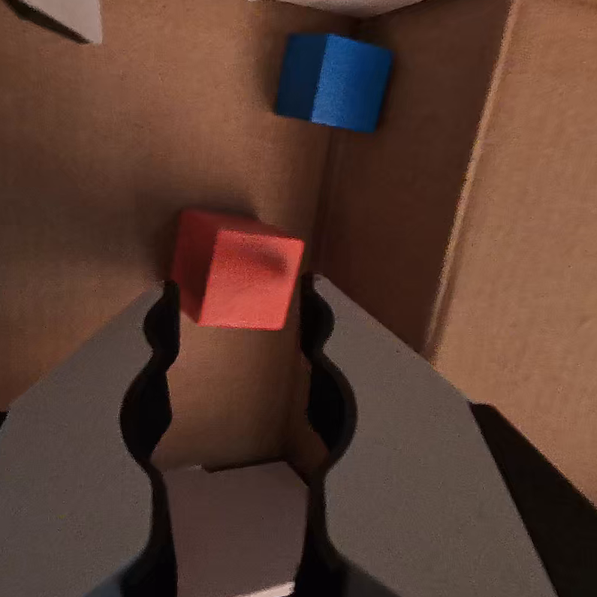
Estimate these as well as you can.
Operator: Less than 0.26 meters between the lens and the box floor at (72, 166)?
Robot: Yes.
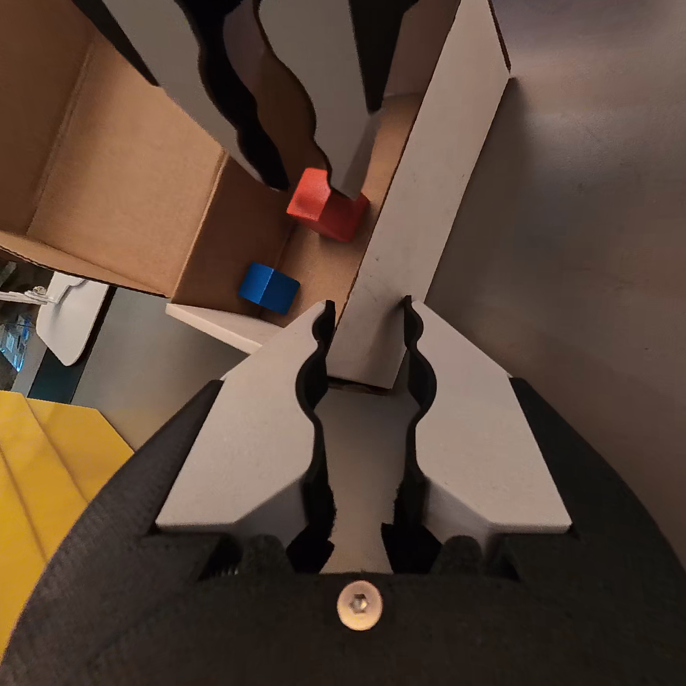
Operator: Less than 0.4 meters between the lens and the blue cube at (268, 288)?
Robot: Yes.
